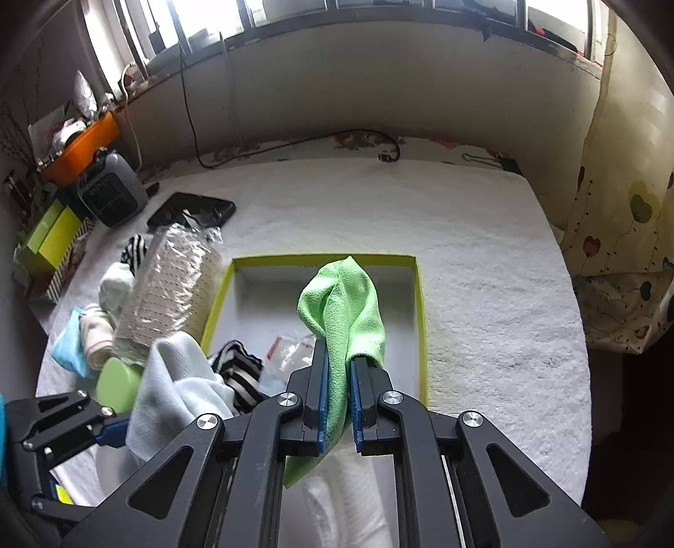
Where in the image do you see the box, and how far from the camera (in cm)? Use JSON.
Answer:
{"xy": [419, 321], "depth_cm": 16.4}

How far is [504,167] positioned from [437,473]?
0.394m

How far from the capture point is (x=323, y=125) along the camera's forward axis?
377mm

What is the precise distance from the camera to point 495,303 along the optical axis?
0.187 m

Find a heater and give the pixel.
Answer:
(110, 189)

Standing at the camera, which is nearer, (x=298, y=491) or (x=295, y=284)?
(x=298, y=491)

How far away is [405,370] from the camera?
168mm

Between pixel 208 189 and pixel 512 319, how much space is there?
1.371 feet

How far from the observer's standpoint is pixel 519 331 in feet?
0.552

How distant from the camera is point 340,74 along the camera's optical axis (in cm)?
29.8

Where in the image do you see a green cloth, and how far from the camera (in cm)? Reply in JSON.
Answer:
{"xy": [343, 303], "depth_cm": 12.3}

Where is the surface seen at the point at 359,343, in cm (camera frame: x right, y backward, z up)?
(1.1, -11.1, -2.7)

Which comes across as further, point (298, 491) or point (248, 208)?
point (248, 208)

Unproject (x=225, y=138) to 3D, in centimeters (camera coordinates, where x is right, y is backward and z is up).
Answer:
(-21.6, -42.1, 28.4)

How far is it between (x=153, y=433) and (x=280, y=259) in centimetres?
15.4

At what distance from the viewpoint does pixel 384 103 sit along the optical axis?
0.323 m

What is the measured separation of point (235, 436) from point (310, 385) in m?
0.033

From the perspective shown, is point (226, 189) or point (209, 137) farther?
point (209, 137)

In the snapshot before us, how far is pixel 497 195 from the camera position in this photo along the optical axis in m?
0.255

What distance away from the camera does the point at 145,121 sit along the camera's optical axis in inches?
15.12

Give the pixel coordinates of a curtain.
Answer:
[624,252]
